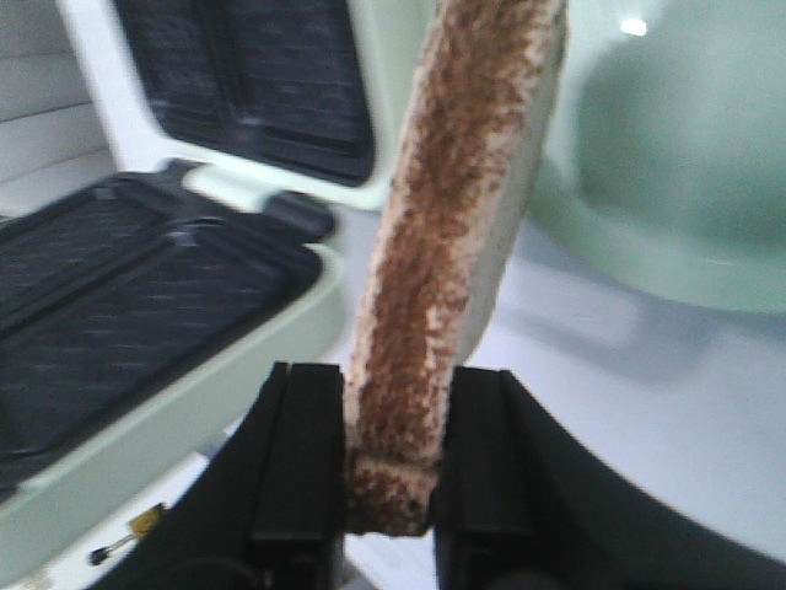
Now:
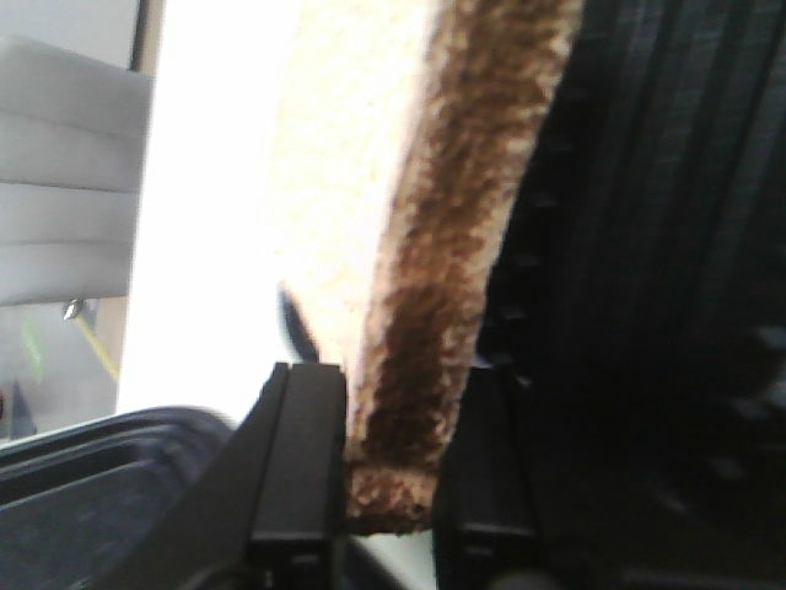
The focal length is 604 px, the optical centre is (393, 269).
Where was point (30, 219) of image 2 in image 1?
[34, 140]
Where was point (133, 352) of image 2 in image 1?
hidden
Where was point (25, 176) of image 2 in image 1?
[14, 105]
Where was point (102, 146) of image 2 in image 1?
[64, 58]
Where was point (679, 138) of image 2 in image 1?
out of view
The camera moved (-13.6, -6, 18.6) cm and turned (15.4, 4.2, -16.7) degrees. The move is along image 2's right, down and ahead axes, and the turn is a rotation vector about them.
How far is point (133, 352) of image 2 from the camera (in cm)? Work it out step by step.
Match in image 1: hidden, so can't triangulate
Estimated depth ≈ 49.7 cm
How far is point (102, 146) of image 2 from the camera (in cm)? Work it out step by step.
Match in image 1: (64, 58)
Lens distortion: small
With the camera's turn undone = (64, 58) rotated by (-15.4, -4.2, 16.7) degrees = (82, 135)
Shift in x = 82 - 102 = -20 px
Pixels from centre = 82 - 393 = -311 px
Depth = (focal length × move right - pixels from centre × move ahead) / shift = (604 × (-13.6) - (-311) × 18.6) / (-20) = (-8214.4 - (-5784.6)) / (-20) = -2429.8 / (-20) = 121.5 cm
